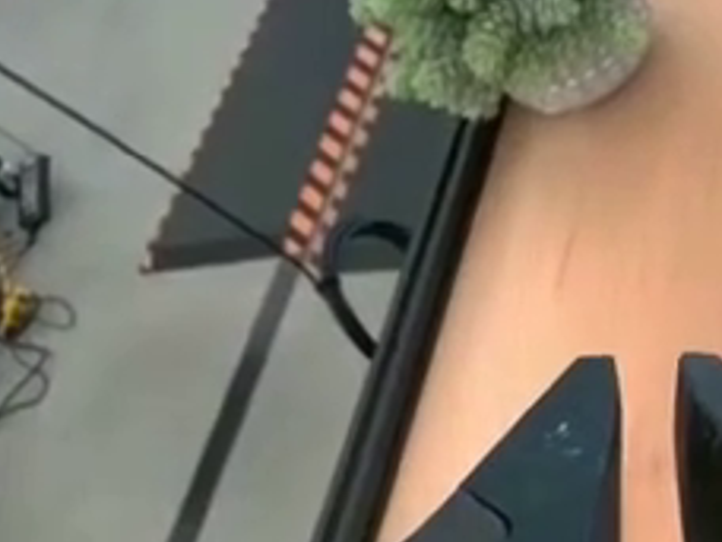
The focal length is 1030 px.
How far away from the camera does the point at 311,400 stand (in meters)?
1.806

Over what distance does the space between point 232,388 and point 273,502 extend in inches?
11.29

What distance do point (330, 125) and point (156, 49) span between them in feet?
2.980

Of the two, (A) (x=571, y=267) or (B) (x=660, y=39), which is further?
(B) (x=660, y=39)

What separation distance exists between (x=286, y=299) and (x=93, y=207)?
850 mm

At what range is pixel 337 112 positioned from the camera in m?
2.176

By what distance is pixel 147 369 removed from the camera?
7.054 ft

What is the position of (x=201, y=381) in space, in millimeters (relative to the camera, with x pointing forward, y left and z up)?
(2023, 288, -206)

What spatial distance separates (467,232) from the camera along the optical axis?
530 millimetres

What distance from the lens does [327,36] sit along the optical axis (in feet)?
7.795

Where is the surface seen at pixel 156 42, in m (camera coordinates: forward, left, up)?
(2.899, 0.537, 0.618)

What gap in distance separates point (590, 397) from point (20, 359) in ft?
8.223

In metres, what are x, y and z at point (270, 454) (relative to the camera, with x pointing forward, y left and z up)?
(1.797, 0.143, -0.308)

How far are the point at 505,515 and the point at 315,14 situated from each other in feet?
8.155

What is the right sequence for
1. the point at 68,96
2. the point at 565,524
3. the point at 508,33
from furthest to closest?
the point at 68,96
the point at 508,33
the point at 565,524

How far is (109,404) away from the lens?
7.108ft

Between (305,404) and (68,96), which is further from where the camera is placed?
(68,96)

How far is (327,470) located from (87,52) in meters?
1.884

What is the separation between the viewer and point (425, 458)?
47.0 cm

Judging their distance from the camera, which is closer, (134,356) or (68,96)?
(134,356)

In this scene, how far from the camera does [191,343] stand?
2100 mm

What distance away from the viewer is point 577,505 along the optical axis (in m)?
0.069

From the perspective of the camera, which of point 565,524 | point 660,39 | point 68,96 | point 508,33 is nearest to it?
point 565,524
